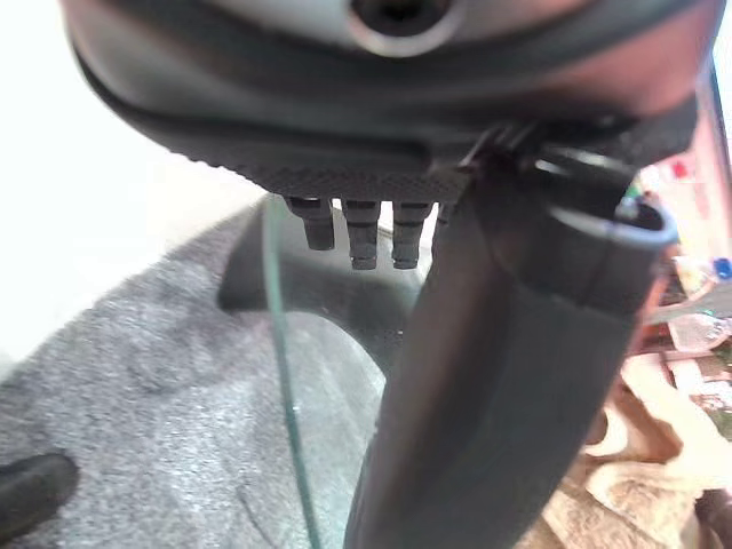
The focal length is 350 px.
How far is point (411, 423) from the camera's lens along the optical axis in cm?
7.4

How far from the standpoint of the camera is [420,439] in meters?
0.07

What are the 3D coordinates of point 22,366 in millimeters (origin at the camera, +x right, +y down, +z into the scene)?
(-432, 93, 403)

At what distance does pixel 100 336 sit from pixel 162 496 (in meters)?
0.23

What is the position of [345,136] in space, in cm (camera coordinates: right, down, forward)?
(-0.6, -2.5, 5.7)

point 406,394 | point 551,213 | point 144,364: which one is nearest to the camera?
point 551,213

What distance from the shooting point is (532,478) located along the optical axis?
0.07 m

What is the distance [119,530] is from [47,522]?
8.2 cm

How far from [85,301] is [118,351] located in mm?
85

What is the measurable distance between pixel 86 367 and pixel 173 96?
20.99 inches

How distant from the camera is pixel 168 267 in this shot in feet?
1.72

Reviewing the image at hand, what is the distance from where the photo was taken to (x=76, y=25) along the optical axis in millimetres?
45

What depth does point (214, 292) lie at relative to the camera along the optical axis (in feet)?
1.77

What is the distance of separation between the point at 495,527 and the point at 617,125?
0.271 ft

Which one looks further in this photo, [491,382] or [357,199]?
[357,199]

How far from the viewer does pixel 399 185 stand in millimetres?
74

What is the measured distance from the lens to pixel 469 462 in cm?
6.9

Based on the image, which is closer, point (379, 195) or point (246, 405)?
point (379, 195)

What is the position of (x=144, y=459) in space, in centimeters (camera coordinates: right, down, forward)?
(-31.9, 22.7, 45.6)

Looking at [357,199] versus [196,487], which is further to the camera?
[196,487]

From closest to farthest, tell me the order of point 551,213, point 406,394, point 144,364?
1. point 551,213
2. point 406,394
3. point 144,364

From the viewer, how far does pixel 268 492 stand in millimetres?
545

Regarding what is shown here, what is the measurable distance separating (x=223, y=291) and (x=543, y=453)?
0.55 metres
